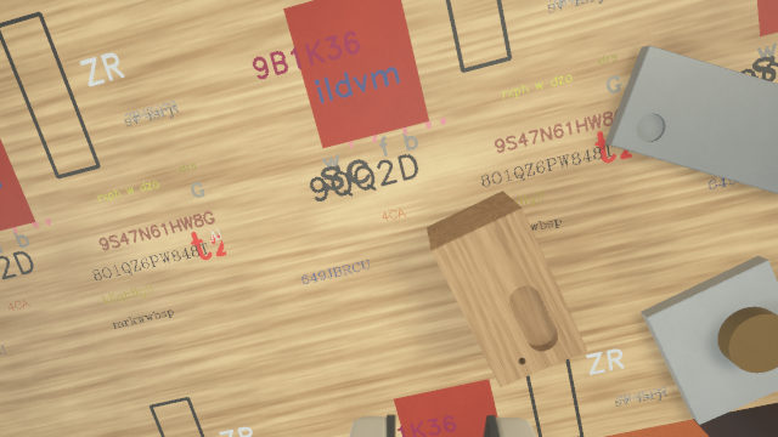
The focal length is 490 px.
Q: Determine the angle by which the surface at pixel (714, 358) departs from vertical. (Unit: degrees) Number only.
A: 90
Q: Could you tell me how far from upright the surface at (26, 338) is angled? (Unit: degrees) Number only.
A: 90
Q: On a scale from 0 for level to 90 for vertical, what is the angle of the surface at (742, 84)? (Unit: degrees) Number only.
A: 0
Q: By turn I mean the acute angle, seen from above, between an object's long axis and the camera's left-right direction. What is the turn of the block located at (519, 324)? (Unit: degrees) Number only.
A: 63
